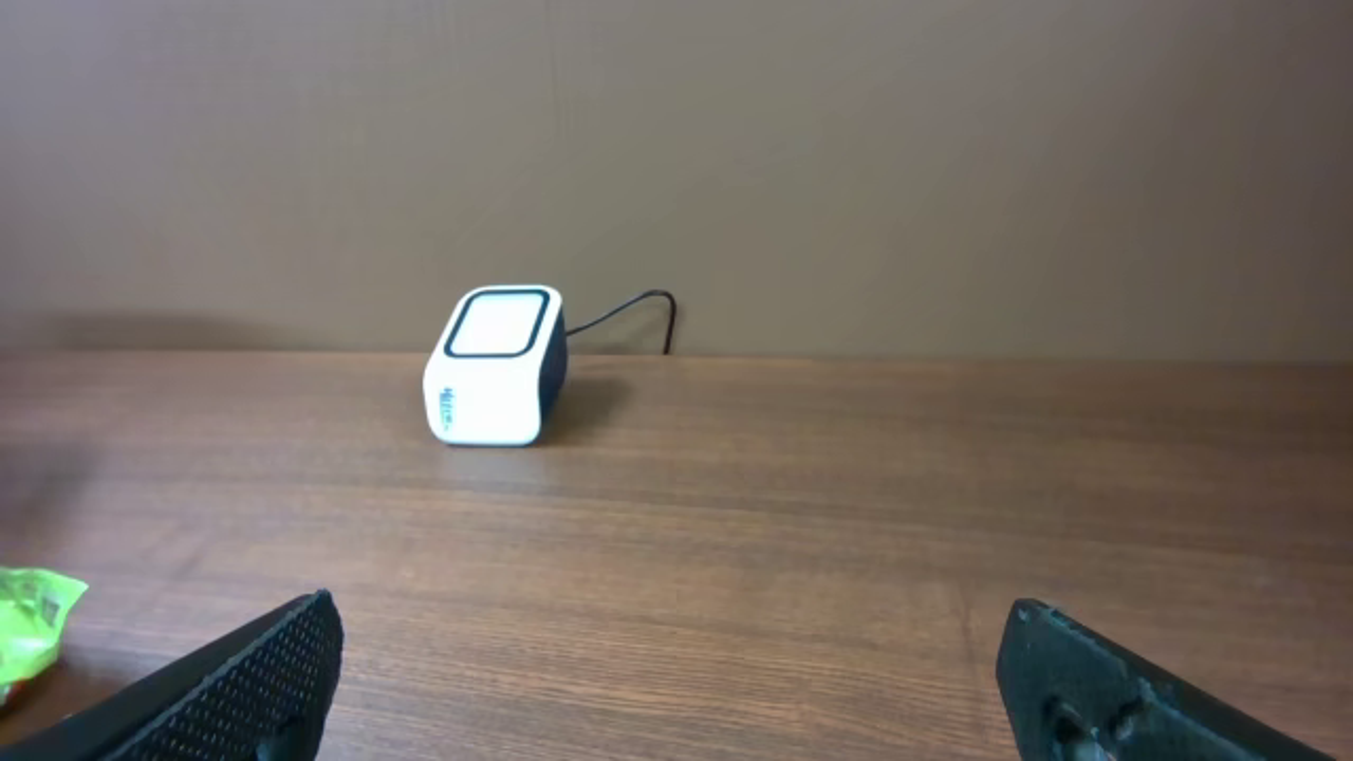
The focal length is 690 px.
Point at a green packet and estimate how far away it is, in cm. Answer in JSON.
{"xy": [39, 592], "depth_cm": 31.8}
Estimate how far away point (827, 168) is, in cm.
54.6
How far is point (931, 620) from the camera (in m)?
0.331
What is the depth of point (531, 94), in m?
0.562
